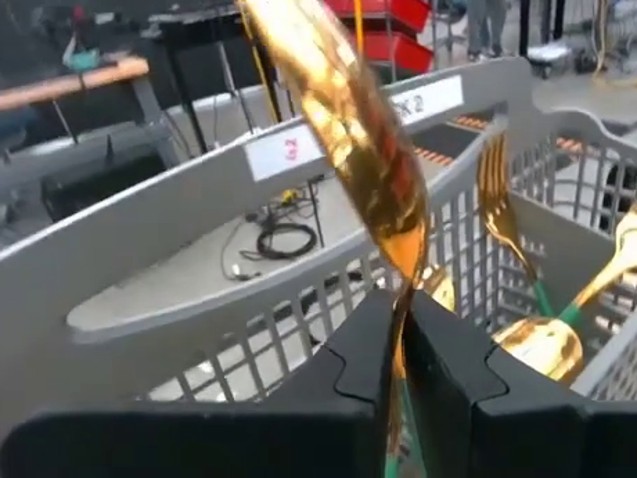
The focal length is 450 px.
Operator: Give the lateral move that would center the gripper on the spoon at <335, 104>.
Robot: left by 0.6in
